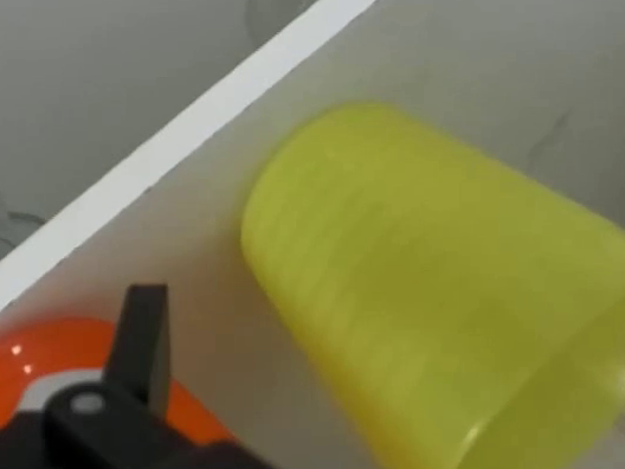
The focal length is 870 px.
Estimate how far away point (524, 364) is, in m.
0.16
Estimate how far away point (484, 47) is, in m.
0.24
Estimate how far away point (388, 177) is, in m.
0.19
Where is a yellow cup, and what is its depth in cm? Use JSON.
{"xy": [423, 281], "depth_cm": 17.5}
